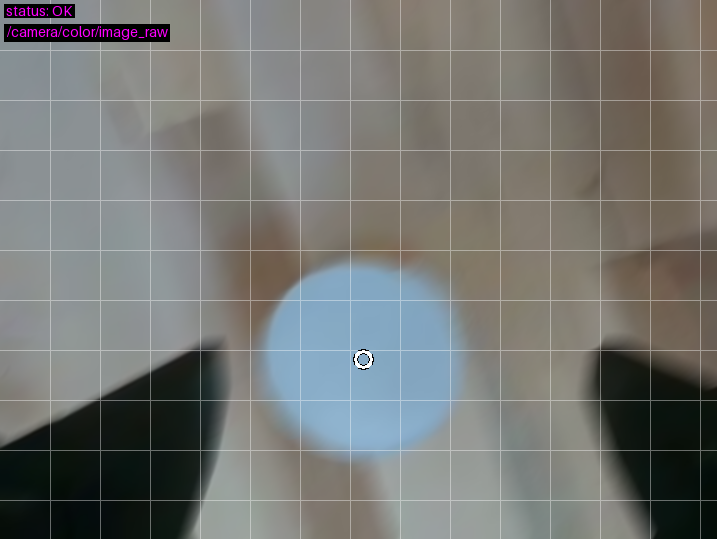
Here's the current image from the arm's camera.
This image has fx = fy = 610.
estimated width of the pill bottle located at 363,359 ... 4.4 cm.
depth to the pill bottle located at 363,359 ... 13.5 cm.
